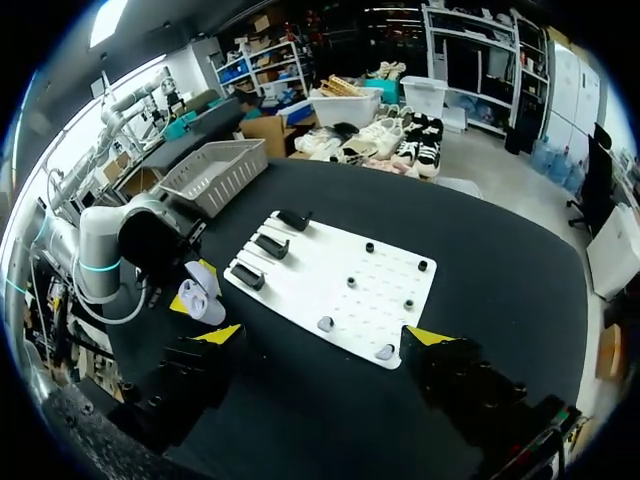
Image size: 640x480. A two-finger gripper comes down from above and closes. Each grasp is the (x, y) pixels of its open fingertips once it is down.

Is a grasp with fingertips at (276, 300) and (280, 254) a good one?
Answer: No

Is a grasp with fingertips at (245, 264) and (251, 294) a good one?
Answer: No

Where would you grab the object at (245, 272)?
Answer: [[244, 293], [260, 269]]

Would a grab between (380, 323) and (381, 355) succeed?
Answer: No

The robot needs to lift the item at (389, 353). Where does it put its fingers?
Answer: [[369, 348], [397, 363]]

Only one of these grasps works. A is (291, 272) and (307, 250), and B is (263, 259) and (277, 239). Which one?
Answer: B

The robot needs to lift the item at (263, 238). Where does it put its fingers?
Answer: [[267, 261], [282, 241]]

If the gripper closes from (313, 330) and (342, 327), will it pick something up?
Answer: Yes

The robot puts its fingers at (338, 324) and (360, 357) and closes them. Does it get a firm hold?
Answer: No

